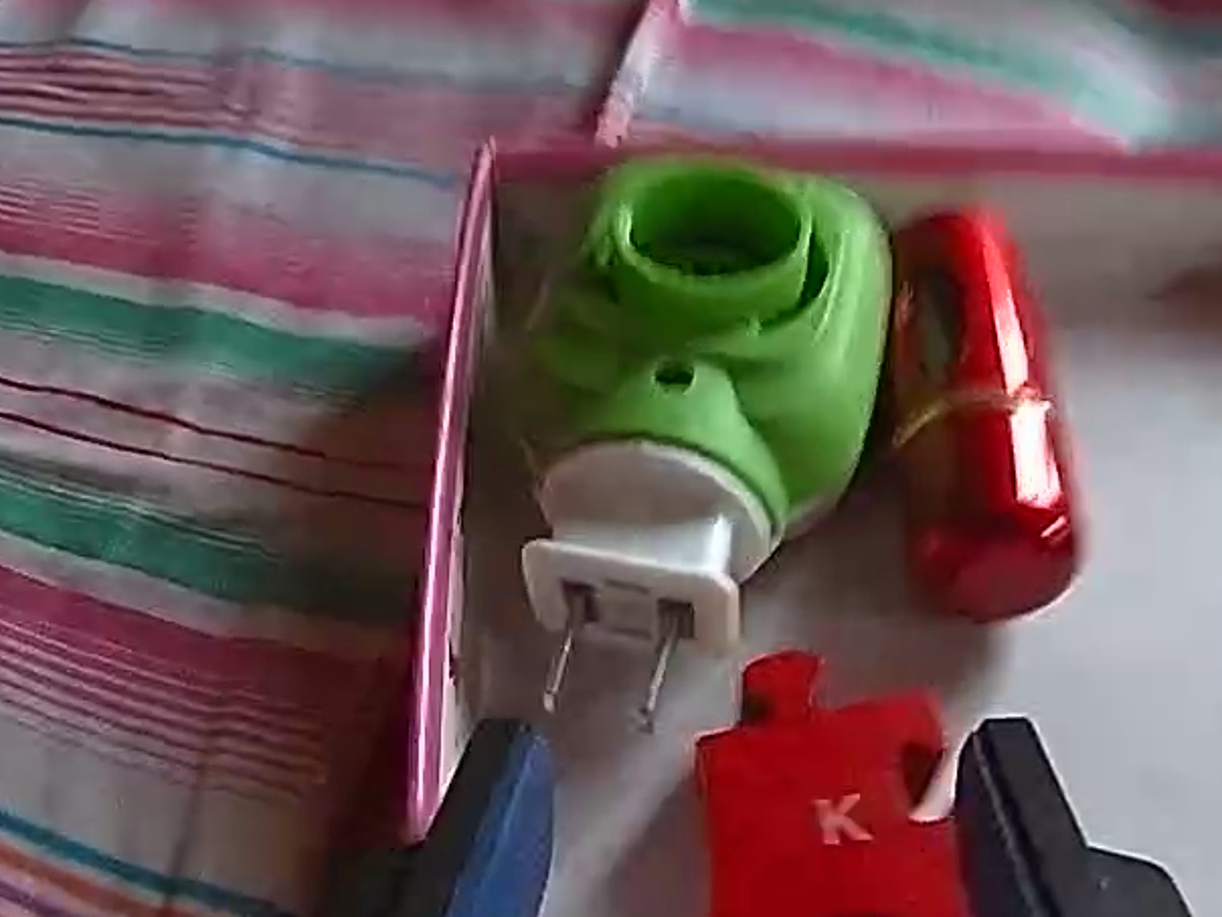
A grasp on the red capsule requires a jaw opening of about 1 inch.
